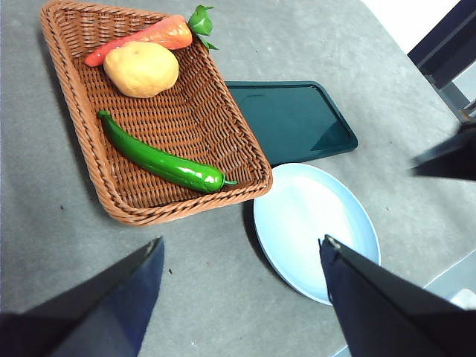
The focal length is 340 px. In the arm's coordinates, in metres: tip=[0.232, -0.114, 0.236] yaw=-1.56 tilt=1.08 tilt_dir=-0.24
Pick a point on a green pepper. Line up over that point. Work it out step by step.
Green pepper: pixel (202, 178)
Going straight down, the gripper lands at: (135, 356)
Gap right in the image ~ 0.030 m
Gap up in the image ~ 0.168 m
Image right, in the arm's axes = (cos(yaw), sin(yaw)) = (cos(-1.56), sin(-1.56)) = (0.011, -1.000)
Image up, in the arm's axes = (-sin(yaw), cos(yaw)) = (1.000, 0.011)
Move = gap right * image right + gap up * image up = 0.030 * (0.011, -1.000) + 0.168 * (1.000, 0.011) = (0.168, -0.028) m
Target = tip + move = (0.232, -0.114) + (0.168, -0.028) = (0.400, -0.142) m
Distance to move = sqrt(0.168**2 + (-0.028)**2) = 0.170 m
Lined up to begin with (within 0.02 m)? 0.170 >= 0.02, so no
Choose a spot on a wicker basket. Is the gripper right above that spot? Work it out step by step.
Wicker basket: pixel (194, 120)
Going straight down, the gripper lands at: (135, 356)
Gap right in the image ~ 0.020 m
Gap up in the image ~ 0.285 m
Image right, in the arm's axes = (cos(yaw), sin(yaw)) = (cos(-1.56), sin(-1.56)) = (0.011, -1.000)
Image up, in the arm's axes = (-sin(yaw), cos(yaw)) = (1.000, 0.011)
Move = gap right * image right + gap up * image up = 0.020 * (0.011, -1.000) + 0.285 * (1.000, 0.011) = (0.285, -0.017) m
Target = tip + move = (0.232, -0.114) + (0.285, -0.017) = (0.517, -0.131) m
Distance to move = sqrt(0.285**2 + (-0.017)**2) = 0.286 m
Lined up (within 0.02 m)? 0.286 >= 0.02, so no
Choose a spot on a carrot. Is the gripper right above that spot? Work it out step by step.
Carrot: pixel (171, 33)
Going straight down, the gripper lands at: (135, 356)
Gap right in the image ~ -0.038 m (measured parallel to the ground, though from here the point appears right of the landing spot)
Gap up in the image ~ 0.361 m
Image right, in the arm's axes = (cos(yaw), sin(yaw)) = (cos(-1.56), sin(-1.56)) = (0.011, -1.000)
Image up, in the arm's axes = (-sin(yaw), cos(yaw)) = (1.000, 0.011)
Move = gap right * image right + gap up * image up = -0.038 * (0.011, -1.000) + 0.361 * (1.000, 0.011) = (0.361, 0.042) m
Target = tip + move = (0.232, -0.114) + (0.361, 0.042) = (0.593, -0.072) m
Distance to move = sqrt(0.361**2 + 0.042**2) = 0.363 m
Lined up (within 0.02 m)? 0.363 >= 0.02, so no
